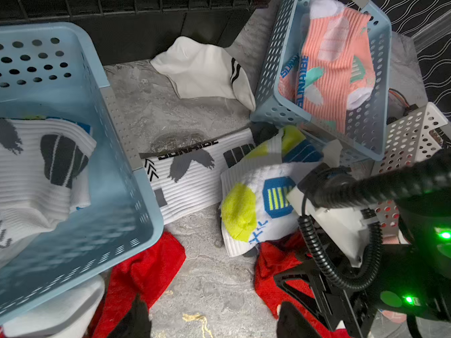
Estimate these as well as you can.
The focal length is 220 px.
### Suppose the salmon sock @ (331, 47) and the white sock @ (202, 72) swapped spots. In the image, which side of the salmon sock @ (331, 47) would the white sock @ (202, 72) then be on: left or right?
Right

### From the camera's viewpoint, on which side of the salmon sock @ (331, 47) is the white sock @ (202, 72) located: right or left?
Left

### Swinging the camera to the left, is the blue basket @ (111, 230) lost from view later or earlier than the middle of the current shot?
Later

